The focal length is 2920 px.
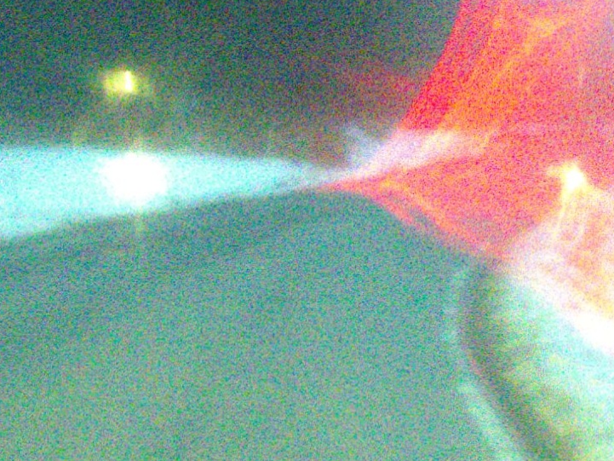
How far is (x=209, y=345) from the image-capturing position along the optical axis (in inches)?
762

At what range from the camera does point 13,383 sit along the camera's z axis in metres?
16.9

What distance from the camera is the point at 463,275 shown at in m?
10.2

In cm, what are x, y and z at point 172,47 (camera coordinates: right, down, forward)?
(-214, -288, 4626)

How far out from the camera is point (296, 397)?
1585 centimetres

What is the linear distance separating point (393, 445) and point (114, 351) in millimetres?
4814

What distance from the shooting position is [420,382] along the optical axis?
16.7 metres

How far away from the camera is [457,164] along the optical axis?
10271 millimetres

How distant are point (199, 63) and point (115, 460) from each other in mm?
33079

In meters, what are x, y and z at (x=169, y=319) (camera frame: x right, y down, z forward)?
(-0.99, 0.64, 21.13)

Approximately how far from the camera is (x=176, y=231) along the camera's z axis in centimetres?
4635

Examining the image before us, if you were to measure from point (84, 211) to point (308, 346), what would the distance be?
2687 centimetres

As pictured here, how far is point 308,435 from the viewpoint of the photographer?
13913 mm

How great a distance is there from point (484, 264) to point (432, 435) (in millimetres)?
4146

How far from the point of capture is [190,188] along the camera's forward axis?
46.2 m

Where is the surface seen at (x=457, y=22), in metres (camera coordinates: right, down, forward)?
(0.53, -0.72, 10.25)

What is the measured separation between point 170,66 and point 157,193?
2008mm
